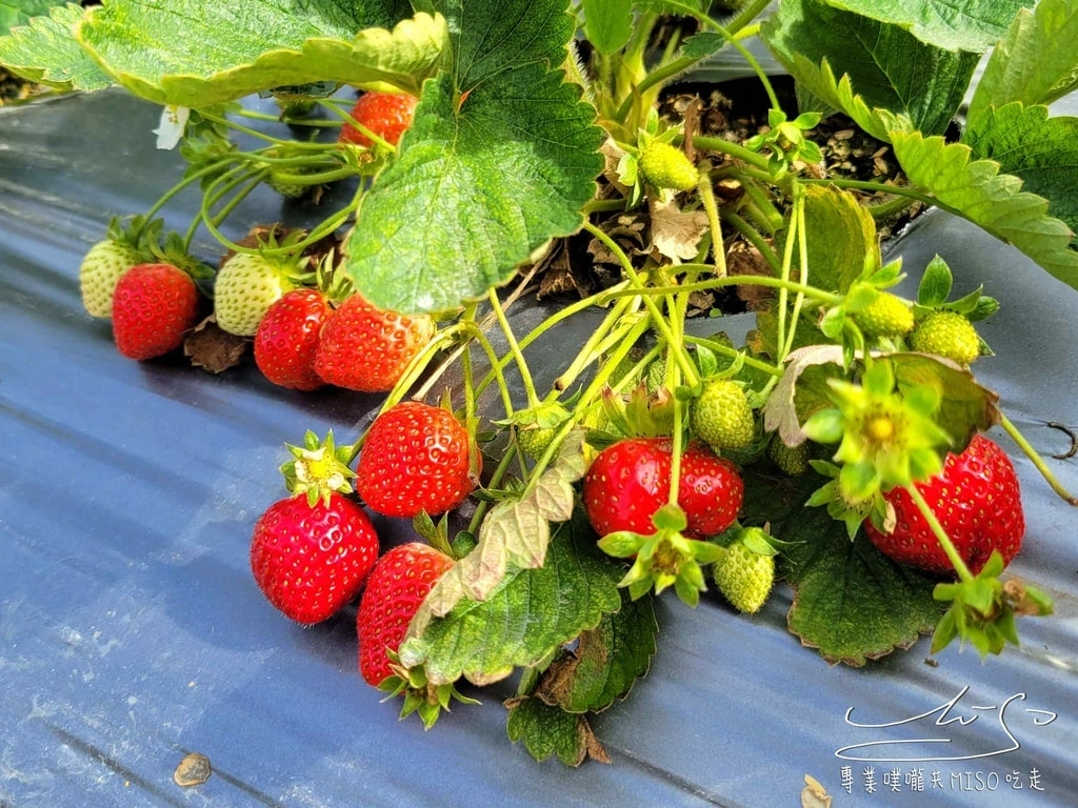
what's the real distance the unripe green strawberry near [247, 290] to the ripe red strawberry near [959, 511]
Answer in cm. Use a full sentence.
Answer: In the real scene, the unripe green strawberry near [247, 290] and the ripe red strawberry near [959, 511] are separated by 23.1 cm, point to point.
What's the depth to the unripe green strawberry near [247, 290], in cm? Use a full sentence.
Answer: The unripe green strawberry near [247, 290] is at a depth of 35.8 cm.
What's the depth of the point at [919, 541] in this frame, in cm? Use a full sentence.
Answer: In camera coordinates, the point at [919, 541] has a depth of 25.0 cm.
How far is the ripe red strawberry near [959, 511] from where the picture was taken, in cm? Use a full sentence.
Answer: The picture puts the ripe red strawberry near [959, 511] at a depth of 24.7 cm.
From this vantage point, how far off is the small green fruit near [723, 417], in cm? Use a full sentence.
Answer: From where the picture was taken, the small green fruit near [723, 417] is about 24.8 cm away.
